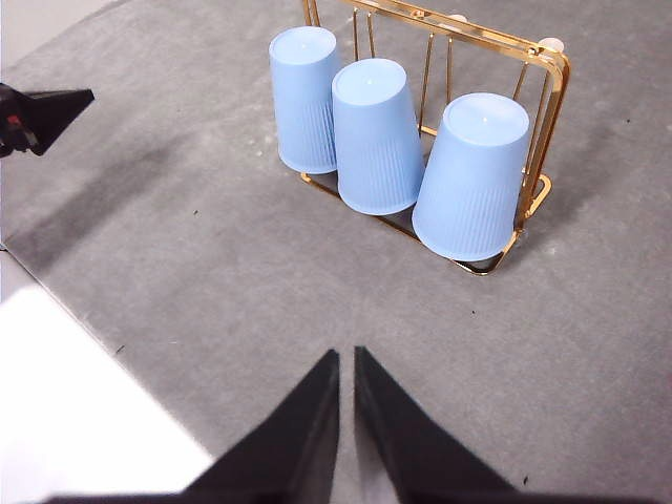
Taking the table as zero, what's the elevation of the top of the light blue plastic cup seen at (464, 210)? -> Its top is 14.6 centimeters up.
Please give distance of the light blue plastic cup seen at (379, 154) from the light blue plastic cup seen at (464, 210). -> I get 7.6 centimeters.
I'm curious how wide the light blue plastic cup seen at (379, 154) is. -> My estimate is 6.4 centimeters.
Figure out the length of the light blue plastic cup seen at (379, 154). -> Roughly 12.0 centimeters.
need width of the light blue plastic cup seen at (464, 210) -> 6.6 centimeters
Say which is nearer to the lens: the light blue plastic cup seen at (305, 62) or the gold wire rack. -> The gold wire rack, by the look of it.
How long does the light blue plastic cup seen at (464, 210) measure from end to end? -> Around 12.4 centimeters, longest side.
